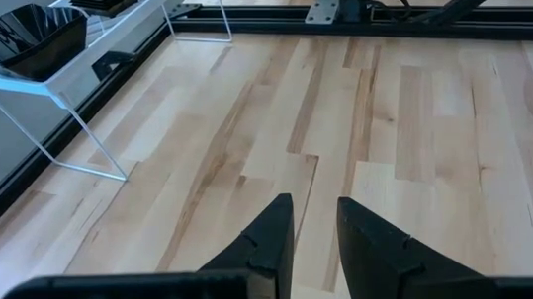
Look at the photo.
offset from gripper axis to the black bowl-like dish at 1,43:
left by 28.6 cm, then up by 5.1 cm
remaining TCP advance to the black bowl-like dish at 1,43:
22.3 cm
